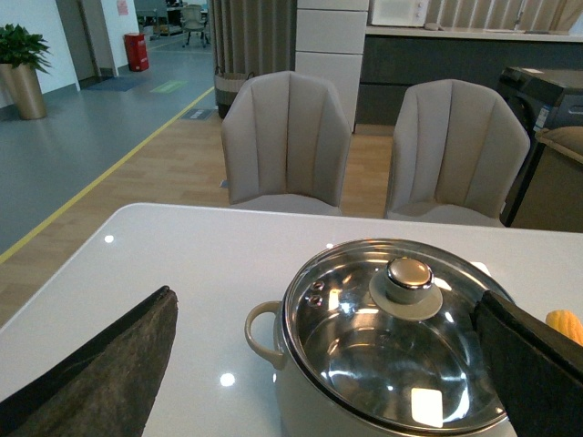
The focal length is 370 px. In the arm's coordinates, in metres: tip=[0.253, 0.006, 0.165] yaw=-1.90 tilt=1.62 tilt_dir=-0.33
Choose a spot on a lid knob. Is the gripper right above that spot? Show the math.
Lid knob: pixel (410, 278)
Going straight down, the gripper lands: below the picture
Error right in the picture ≈ 0.102 m
Error up in the picture ≈ 0.186 m
Picture right, in the arm's axes = (cos(yaw), sin(yaw)) = (cos(-1.90), sin(-1.90)) = (-0.323, -0.946)
Picture up, in the arm's axes = (-sin(yaw), cos(yaw)) = (0.946, -0.323)
Move = error right × picture right + error up × picture up = 0.102 × (-0.323, -0.946) + 0.186 × (0.946, -0.323) = (0.143, -0.157) m
New position = tip + move = (0.253, 0.006) + (0.143, -0.157) = (0.396, -0.151) m
Length of the move = √(0.143² + (-0.157)²) = 0.212 m
Lined up (within 0.02 m)? 0.212 ≥ 0.02, so no
